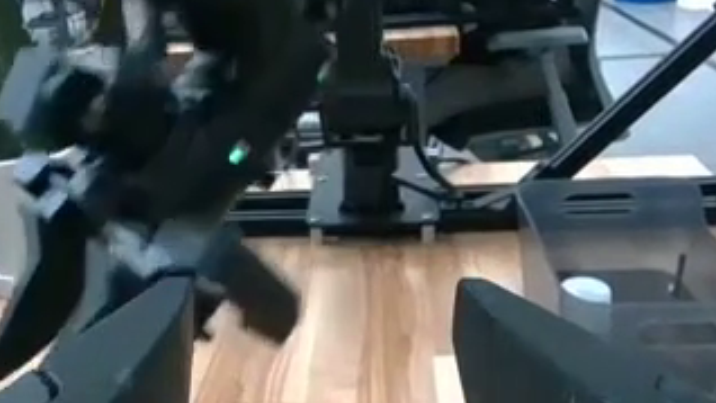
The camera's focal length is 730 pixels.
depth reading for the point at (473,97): 1651 millimeters
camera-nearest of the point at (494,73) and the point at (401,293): the point at (401,293)
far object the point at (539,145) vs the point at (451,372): the point at (539,145)
